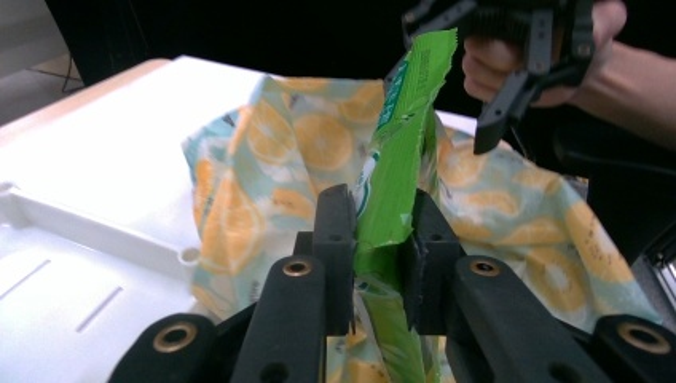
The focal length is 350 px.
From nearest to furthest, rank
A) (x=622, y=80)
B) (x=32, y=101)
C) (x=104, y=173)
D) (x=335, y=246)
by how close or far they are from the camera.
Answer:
(x=335, y=246), (x=622, y=80), (x=104, y=173), (x=32, y=101)

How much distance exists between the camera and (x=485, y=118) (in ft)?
0.54

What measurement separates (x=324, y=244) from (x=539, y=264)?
199 millimetres

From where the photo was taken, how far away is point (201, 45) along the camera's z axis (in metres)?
1.32

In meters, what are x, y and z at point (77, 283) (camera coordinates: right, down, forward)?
(-0.185, 0.066, 0.243)

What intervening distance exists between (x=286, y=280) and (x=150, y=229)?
0.883 feet

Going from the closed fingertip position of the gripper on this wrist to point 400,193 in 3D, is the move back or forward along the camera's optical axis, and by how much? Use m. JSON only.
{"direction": "back", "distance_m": 0.027}

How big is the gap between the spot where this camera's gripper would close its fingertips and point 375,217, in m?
0.03

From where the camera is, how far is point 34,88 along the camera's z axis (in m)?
1.66

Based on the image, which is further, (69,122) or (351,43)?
(351,43)

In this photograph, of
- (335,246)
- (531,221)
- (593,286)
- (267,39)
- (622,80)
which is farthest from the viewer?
(267,39)

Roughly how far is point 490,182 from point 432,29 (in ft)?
0.36

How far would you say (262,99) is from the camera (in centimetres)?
22.1

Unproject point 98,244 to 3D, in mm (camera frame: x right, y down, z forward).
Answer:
(-181, 41, 259)

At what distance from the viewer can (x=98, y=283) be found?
24.5 cm

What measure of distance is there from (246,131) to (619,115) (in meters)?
0.34

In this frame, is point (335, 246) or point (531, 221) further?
point (531, 221)

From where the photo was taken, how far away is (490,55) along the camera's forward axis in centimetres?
23.3

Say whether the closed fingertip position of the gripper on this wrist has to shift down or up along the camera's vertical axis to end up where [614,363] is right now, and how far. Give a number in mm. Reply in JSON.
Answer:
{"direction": "down", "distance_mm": 21}

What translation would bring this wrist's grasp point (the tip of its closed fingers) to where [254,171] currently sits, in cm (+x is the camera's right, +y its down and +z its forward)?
(-5.8, -1.8, 8.7)

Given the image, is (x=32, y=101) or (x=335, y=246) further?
(x=32, y=101)

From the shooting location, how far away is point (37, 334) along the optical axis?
0.708 ft

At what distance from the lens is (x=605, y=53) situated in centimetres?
27.9

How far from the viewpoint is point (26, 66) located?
1.36 m

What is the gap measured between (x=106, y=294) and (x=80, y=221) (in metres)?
0.06

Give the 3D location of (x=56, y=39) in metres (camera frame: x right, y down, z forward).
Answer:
(-1.187, -0.641, 1.450)
